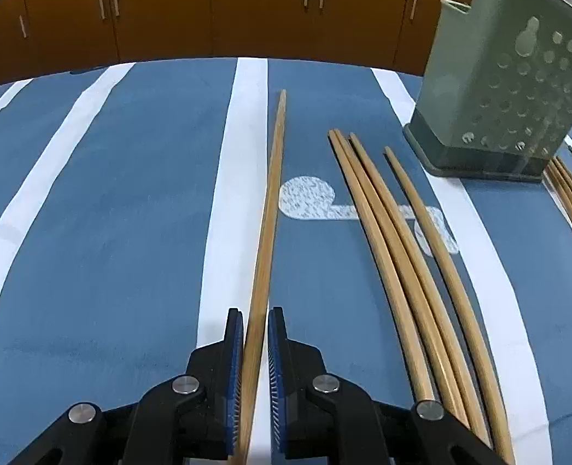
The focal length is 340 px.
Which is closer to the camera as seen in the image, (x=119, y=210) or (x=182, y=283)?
(x=182, y=283)

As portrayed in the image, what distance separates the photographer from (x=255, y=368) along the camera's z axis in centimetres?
11.8

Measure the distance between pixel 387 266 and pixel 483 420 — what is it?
0.083 m

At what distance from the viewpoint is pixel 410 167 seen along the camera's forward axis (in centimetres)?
20.7

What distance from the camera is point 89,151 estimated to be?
0.189 metres

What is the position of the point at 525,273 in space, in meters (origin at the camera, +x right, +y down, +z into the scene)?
(0.142, 0.023, 0.161)

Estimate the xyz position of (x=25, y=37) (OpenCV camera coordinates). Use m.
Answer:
(-1.028, -0.804, 0.885)

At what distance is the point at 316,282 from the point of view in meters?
0.146

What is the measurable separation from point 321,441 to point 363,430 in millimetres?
10

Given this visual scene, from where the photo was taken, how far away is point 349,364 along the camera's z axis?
0.123 m

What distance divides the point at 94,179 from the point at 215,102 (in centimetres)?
10.8

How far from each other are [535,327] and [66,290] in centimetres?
23.3

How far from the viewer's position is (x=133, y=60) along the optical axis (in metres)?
1.114

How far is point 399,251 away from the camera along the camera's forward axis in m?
0.156

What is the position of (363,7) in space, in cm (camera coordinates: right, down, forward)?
(31.7, -85.6, 106.8)

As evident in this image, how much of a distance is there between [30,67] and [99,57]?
1.102ft

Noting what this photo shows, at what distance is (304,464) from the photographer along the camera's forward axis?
0.317 feet

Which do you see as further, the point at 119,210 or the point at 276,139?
the point at 276,139

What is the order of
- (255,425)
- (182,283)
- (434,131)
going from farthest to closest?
(434,131) → (182,283) → (255,425)

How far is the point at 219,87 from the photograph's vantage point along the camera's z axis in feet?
0.820

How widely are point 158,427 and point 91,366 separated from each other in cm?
7.0

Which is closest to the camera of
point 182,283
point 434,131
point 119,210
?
point 182,283

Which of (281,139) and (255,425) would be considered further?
(281,139)
